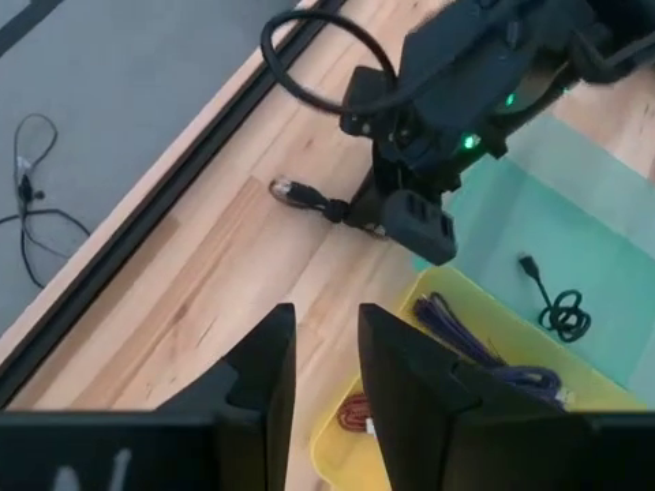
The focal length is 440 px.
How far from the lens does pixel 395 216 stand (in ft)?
0.955

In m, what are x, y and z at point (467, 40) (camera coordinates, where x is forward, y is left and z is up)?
(0.233, -0.071, 0.105)

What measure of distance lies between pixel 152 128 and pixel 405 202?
1.214 m

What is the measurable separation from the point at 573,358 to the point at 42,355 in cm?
42.4

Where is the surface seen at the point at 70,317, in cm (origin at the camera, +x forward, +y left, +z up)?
(35.0, 21.5, -6.0)

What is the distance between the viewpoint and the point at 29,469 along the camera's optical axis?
34 millimetres

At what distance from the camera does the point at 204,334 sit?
37.5 centimetres

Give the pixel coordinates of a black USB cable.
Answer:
(307, 203)

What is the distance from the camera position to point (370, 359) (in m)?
0.096

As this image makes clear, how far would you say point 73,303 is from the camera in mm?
353

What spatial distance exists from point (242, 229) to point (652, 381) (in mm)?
414

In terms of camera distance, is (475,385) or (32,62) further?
(32,62)

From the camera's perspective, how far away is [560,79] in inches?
10.76

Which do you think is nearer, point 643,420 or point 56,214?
point 643,420

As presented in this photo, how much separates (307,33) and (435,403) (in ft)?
1.585

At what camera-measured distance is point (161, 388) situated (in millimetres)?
356

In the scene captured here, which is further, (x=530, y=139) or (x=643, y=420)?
(x=530, y=139)

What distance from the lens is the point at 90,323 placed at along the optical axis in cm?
35.9
